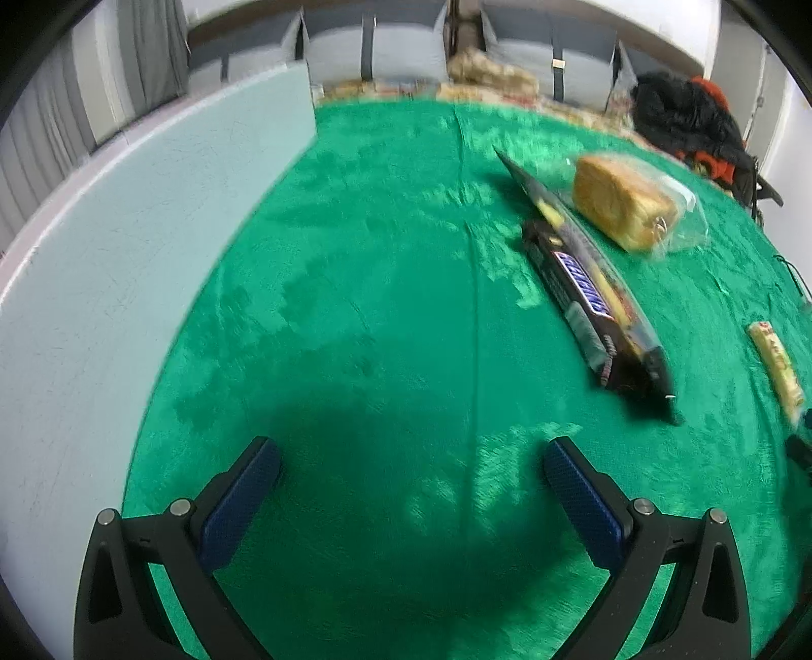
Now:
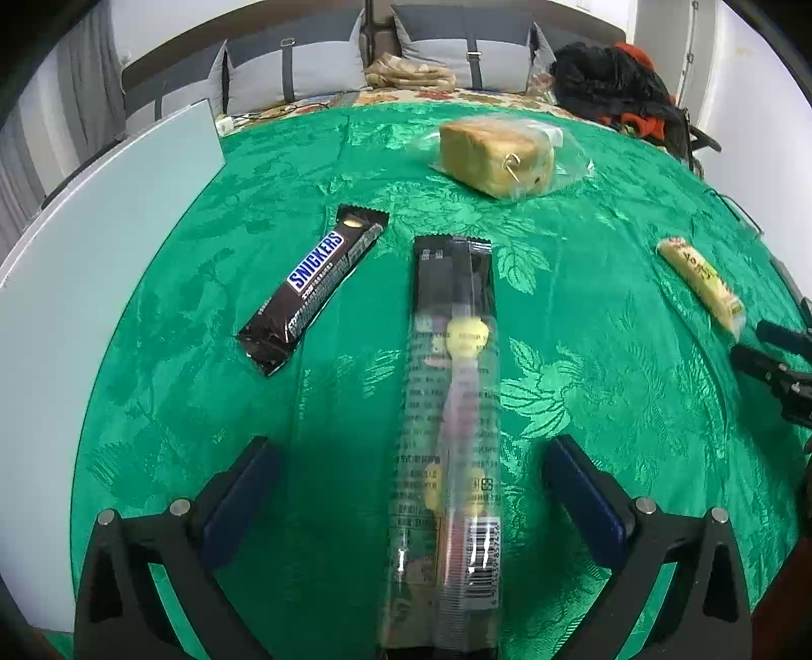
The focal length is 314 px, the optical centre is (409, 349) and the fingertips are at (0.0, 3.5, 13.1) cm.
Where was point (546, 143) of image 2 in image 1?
[682, 207]
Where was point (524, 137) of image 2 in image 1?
[662, 196]
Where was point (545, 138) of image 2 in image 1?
[682, 202]
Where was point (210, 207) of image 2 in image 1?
[308, 186]
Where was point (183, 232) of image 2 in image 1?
[273, 212]
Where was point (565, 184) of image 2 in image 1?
[682, 246]
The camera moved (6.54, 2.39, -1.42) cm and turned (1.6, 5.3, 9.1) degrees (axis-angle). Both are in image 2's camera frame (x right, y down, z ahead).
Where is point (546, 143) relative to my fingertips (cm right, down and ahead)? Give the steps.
Match in image 1: (682, 207)
Lens distortion: too large to triangulate
Depth by eye ≈ 17.7 cm
Right of the camera ≈ 10.0 cm
Down from the camera ≈ -15.1 cm
From the fingertips = (right, down, depth) - fingertips = (10.0, -15.1, 17.7) - (0.0, 3.5, 13.1) = (10.0, -18.6, 4.6) cm
Between the fingers? no
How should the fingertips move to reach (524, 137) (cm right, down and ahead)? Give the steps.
Match in image 1: (662, 196)
Lens distortion: too large to triangulate
Depth by eye ≈ 17.5 cm
Right of the camera ≈ 8.2 cm
Down from the camera ≈ -15.1 cm
From the fingertips = (right, down, depth) - fingertips = (8.2, -15.1, 17.5) - (0.0, 3.5, 13.1) = (8.2, -18.6, 4.4) cm
Between the fingers? no
